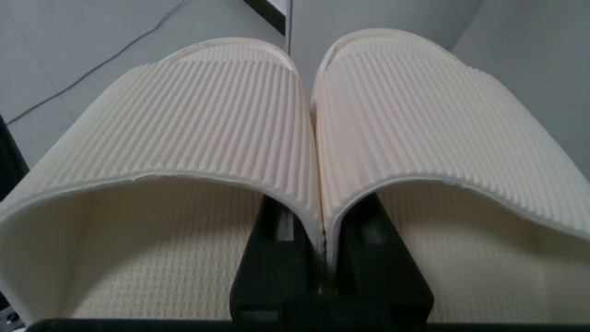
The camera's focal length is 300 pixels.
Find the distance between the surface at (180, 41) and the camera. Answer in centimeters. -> around 105.3 cm
